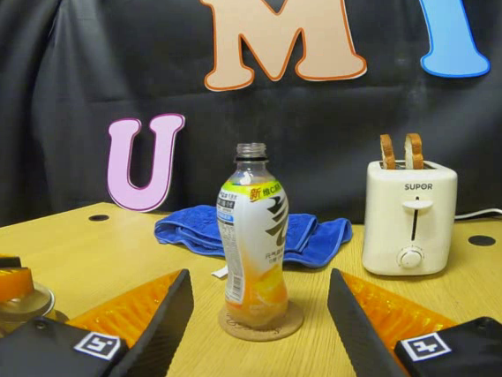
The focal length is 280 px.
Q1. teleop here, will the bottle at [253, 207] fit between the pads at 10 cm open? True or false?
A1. true

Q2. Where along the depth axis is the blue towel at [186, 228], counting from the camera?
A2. The blue towel at [186, 228] sits about 46.4 cm away.

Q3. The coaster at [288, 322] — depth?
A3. I'd say 23.7 cm.

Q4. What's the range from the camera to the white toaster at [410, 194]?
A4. Approximately 29.1 cm.

